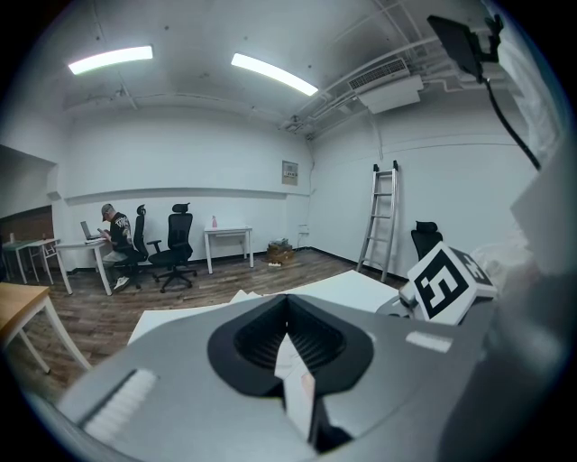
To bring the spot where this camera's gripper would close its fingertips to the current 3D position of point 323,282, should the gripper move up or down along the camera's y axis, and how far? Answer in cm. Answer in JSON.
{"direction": "down", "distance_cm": 16.2}

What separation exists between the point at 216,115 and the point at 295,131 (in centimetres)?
155.5

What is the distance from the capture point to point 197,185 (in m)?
1.879

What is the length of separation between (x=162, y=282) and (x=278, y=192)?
242.6 cm

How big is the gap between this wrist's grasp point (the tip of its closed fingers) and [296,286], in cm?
169.8

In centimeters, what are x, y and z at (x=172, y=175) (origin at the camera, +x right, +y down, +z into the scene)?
(-166.3, -84.2, 164.7)

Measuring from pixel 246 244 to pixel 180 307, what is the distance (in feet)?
5.114

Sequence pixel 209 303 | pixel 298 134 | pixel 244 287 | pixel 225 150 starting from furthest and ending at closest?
pixel 298 134, pixel 225 150, pixel 244 287, pixel 209 303

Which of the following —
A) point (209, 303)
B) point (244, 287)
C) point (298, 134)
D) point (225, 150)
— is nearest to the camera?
point (209, 303)

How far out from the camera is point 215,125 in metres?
1.789

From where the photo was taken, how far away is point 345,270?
2.052m

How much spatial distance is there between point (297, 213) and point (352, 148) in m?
1.660

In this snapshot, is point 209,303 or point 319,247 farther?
point 319,247

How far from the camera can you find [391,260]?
1.652 meters

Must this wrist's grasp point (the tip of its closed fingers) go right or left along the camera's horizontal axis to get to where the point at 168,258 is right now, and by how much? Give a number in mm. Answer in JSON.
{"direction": "left", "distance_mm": 1361}

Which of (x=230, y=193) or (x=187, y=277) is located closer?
(x=187, y=277)

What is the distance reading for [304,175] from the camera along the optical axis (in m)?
2.804

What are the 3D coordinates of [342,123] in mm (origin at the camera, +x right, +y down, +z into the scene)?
(1141, -2054, 2061)

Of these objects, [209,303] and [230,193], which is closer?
[209,303]

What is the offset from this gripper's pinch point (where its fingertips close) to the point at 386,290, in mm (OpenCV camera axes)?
(399, 179, 319)

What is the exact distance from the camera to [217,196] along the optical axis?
212.0 cm

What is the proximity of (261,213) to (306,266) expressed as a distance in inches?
50.12

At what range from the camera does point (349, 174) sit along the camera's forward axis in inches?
84.16

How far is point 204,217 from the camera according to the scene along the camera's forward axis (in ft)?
6.802

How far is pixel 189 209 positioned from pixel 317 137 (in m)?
2.926

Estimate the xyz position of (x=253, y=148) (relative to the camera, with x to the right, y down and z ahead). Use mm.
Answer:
(-511, -1484, 2197)

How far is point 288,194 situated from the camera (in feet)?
8.945
